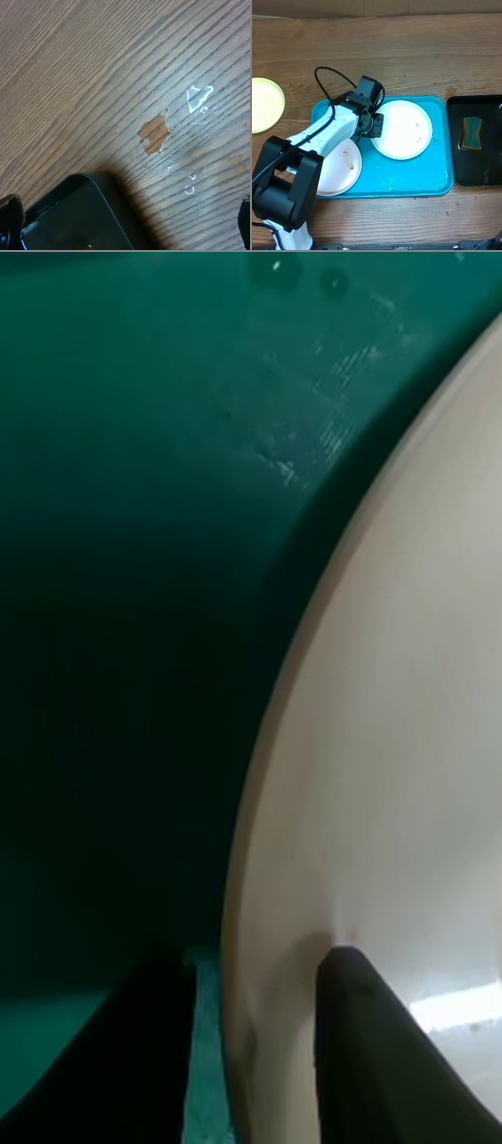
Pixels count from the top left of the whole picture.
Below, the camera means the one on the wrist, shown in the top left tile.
Looking at the gripper, is the brown stain @ <154, 133> off to its left or its right? Reply in plain English.
Answer: To grasp the brown stain @ <154, 133>, the jaws have to slide right.
Say how the jaws should travel, in their own frame, to arrive at the black tray @ <83, 215>. Reply in plain English.
Answer: In the tool frame, the black tray @ <83, 215> is offset from the fingertips by 53mm left, 130mm down and 117mm forward.
I'd like the distance from the camera to the brown stain @ <154, 133>. Reply in plain English.
Answer: The estimated depth of the brown stain @ <154, 133> from the camera is 222mm.
